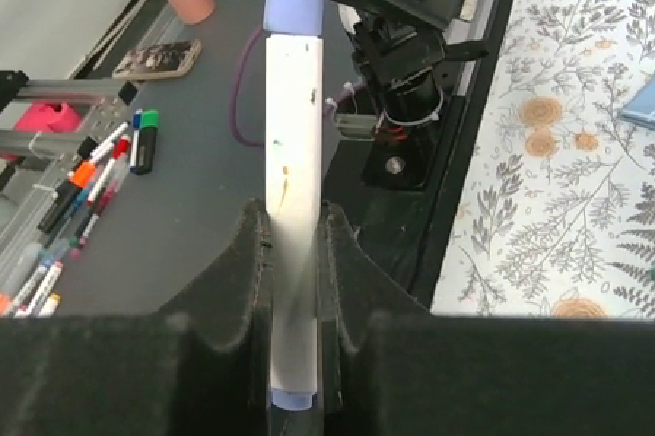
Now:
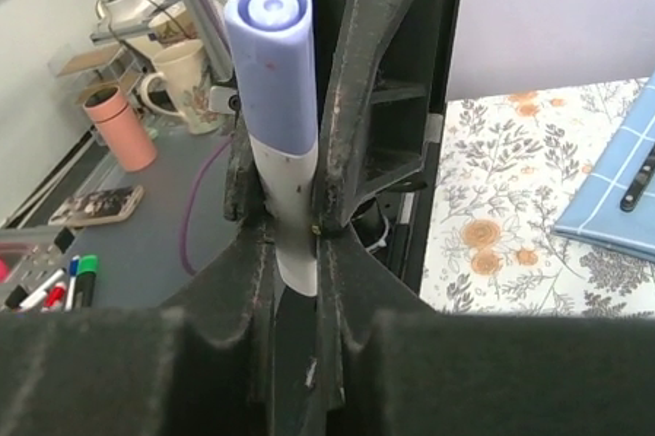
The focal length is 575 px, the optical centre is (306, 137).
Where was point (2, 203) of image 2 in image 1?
[80, 39]
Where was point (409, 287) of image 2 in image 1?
on the gripper
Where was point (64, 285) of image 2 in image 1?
[129, 137]
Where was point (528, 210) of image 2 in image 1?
[597, 90]
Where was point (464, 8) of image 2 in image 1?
out of view
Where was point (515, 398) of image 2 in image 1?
on the gripper
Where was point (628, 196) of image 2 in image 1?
out of view
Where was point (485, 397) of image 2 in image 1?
on the gripper
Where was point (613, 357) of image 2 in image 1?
on the gripper
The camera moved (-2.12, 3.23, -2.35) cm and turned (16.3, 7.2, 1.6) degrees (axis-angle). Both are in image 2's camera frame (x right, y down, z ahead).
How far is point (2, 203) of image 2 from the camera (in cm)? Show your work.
In image 1: (80, 39)
Lens distortion: small
Without the rotation = (80, 39) rotated by (-16.3, -7.2, -1.6) degrees = (-7, 211)
Disparity in x = -7 - 2 = -9 px, too small to triangulate
Depth ≈ 243.2 cm
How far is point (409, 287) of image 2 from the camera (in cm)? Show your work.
In image 1: it moves with the camera, so can't triangulate
Depth ≈ 8.7 cm
